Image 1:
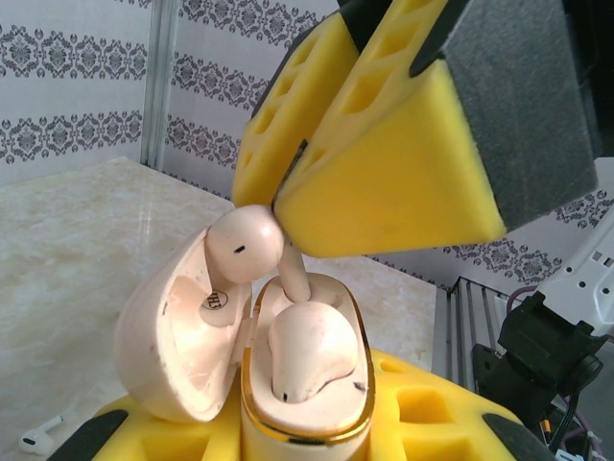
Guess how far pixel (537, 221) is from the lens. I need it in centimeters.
65.6 centimeters
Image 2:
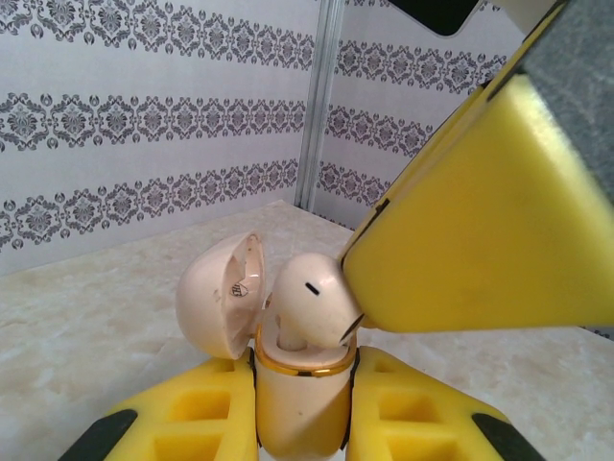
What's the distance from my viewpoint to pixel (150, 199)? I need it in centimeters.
64.6 centimeters
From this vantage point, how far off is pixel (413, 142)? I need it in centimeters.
76.3 centimeters
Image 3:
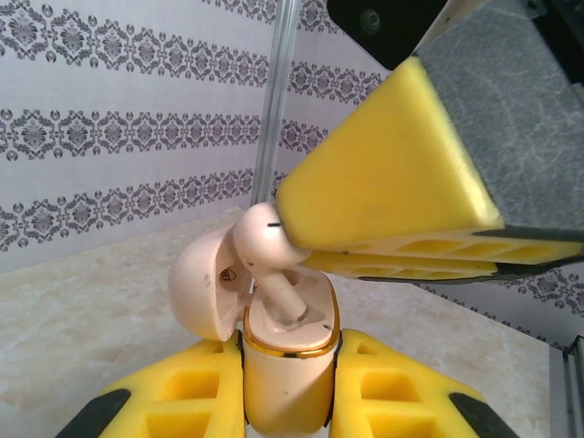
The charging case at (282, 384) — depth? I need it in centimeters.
7.9 centimeters
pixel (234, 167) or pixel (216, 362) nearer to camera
pixel (216, 362)
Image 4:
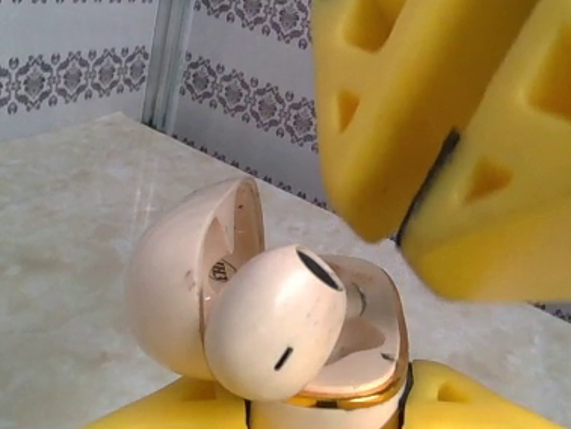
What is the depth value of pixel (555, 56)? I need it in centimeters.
6.4 centimeters
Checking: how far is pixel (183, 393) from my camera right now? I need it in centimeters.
8.1 centimeters
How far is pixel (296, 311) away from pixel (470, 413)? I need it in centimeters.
2.6 centimeters
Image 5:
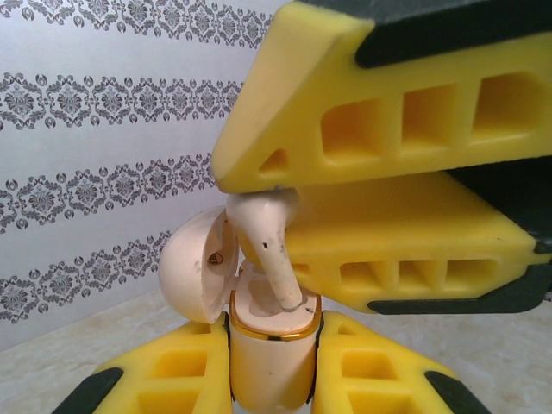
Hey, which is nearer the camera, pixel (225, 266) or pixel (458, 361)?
pixel (225, 266)
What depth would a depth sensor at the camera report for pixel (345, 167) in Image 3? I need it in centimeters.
7.1 centimeters
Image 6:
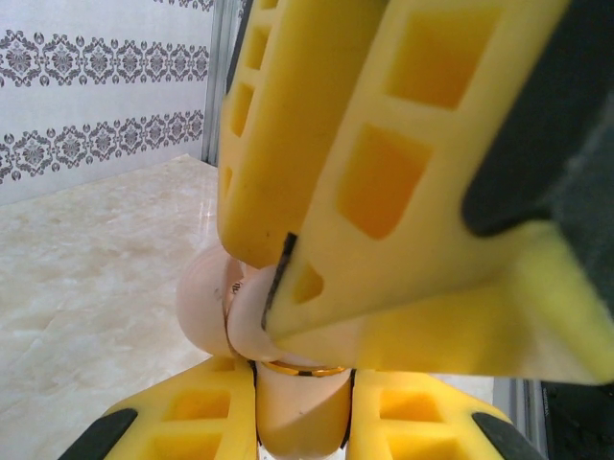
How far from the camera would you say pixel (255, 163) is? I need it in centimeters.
6.9 centimeters
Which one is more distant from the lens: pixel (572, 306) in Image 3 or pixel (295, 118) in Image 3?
pixel (295, 118) in Image 3
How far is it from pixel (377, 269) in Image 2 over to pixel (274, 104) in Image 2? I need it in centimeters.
78.3 centimeters
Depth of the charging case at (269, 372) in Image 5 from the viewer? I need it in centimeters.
8.0 centimeters
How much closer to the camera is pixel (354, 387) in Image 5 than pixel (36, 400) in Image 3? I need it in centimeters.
29.1 centimeters
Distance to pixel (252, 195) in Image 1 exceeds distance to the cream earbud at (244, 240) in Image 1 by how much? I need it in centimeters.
2.2 centimeters
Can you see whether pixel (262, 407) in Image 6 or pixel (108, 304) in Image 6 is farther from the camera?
pixel (108, 304) in Image 6
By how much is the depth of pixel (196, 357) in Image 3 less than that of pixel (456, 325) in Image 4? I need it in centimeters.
52.8 centimeters
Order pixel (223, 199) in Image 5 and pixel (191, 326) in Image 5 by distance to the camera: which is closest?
pixel (191, 326) in Image 5
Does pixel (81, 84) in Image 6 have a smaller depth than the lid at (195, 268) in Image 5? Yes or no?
no
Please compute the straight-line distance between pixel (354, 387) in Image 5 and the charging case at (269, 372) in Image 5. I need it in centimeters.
2.3 centimeters
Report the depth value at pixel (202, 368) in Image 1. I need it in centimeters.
6.1 centimeters
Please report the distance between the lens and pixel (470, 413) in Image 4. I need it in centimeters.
7.5 centimeters
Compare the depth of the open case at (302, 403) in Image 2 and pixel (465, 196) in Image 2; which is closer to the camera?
pixel (465, 196) in Image 2
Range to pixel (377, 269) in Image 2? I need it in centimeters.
6.3 centimeters
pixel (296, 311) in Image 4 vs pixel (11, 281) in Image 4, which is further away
pixel (11, 281) in Image 4
